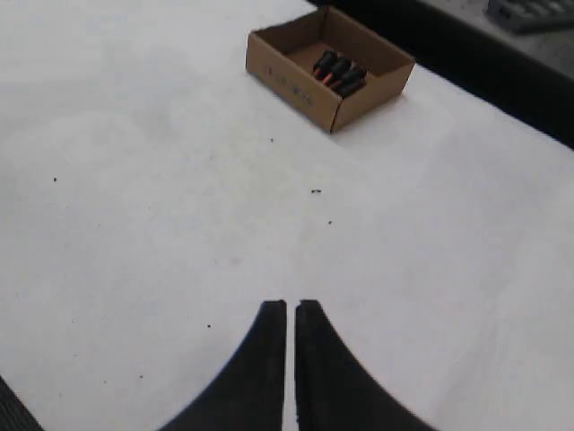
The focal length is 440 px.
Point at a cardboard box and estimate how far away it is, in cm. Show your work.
Location: (282, 42)
Opposite edges: (272, 27), (381, 102)
Size in pixels = sqrt((381 - 272)^2 + (102 - 27)^2) = 132 px
Real size ≈ 15.2 cm
Distance = focal length * real size / size in pixels = 440 * 15.2 / 132 = 50.7 cm
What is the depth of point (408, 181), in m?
0.436
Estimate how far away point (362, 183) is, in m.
0.425
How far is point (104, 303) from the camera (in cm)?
31.6
